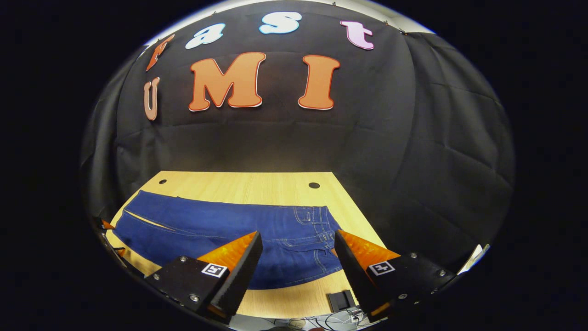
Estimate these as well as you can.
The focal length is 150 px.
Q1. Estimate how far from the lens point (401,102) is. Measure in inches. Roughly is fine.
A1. 21

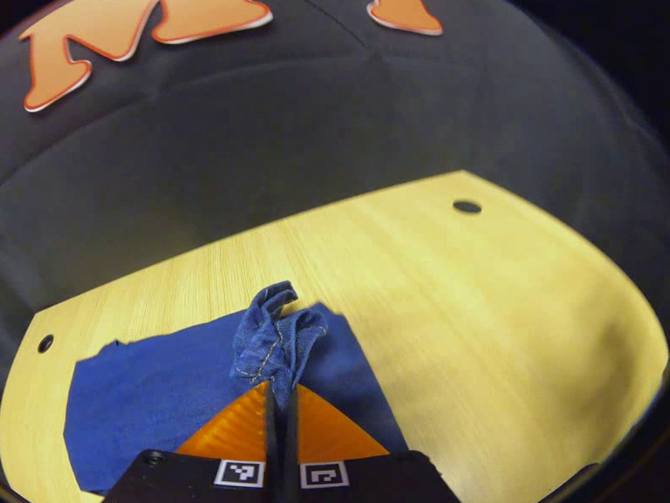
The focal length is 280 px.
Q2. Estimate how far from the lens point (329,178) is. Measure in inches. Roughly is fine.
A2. 19

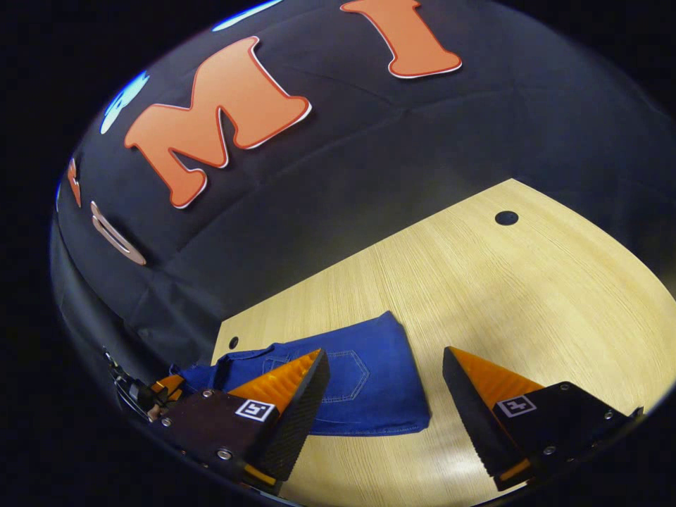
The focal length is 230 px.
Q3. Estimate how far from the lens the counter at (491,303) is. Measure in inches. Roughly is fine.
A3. 11

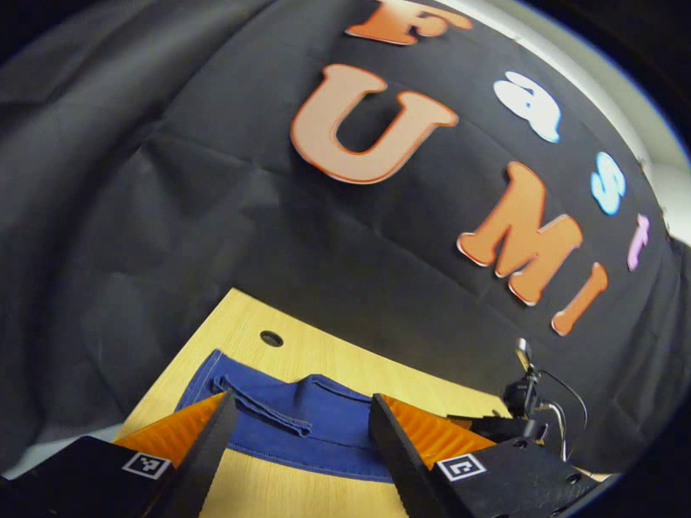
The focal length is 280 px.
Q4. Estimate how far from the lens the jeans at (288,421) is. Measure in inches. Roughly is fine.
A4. 13

